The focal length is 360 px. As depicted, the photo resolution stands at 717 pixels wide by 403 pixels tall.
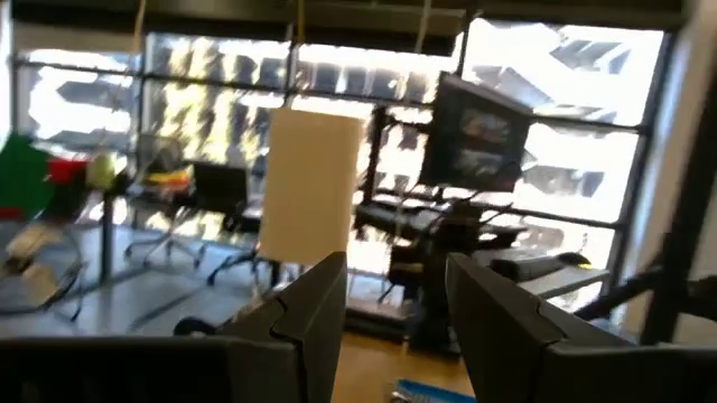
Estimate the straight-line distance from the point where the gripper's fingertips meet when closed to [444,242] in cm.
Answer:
47.0

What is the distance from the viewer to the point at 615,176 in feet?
10.038

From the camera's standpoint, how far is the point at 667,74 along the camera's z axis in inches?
111.34

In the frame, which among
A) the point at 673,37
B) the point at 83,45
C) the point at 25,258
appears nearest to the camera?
the point at 25,258

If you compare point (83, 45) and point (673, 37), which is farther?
point (83, 45)

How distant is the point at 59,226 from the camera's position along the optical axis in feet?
7.286

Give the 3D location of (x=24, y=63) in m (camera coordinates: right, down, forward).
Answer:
(-3.601, -1.512, 3.831)

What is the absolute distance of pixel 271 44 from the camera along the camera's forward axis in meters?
3.494

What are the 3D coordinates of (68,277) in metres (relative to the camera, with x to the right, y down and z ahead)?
(-1.837, 0.452, 2.246)

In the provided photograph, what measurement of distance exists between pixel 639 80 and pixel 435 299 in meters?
3.333

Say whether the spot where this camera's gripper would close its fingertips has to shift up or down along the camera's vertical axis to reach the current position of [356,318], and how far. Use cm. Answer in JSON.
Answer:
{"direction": "down", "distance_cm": 22.0}

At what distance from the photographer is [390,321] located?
0.764m

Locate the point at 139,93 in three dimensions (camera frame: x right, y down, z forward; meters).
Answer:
(-2.316, -1.162, 3.739)

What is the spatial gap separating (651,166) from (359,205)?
2.747 m

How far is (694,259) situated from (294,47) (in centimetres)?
352.7

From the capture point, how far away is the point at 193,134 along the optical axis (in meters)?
3.712

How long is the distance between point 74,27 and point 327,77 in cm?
271.2

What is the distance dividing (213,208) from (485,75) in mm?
2530

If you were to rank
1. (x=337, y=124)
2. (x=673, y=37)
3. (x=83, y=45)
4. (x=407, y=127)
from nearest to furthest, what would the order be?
(x=337, y=124), (x=407, y=127), (x=673, y=37), (x=83, y=45)

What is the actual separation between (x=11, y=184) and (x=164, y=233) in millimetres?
1575

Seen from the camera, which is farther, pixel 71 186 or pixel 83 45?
pixel 83 45

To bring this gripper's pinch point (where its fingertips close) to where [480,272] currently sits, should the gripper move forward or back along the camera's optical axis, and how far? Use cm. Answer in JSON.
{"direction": "back", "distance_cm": 1.9}

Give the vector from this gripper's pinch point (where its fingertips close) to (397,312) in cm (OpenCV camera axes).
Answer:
(6.8, 22.0, 69.4)

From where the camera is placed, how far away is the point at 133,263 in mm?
3038

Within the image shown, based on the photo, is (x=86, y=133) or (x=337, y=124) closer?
(x=337, y=124)

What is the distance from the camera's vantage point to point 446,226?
560mm

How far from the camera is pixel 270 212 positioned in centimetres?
58.6
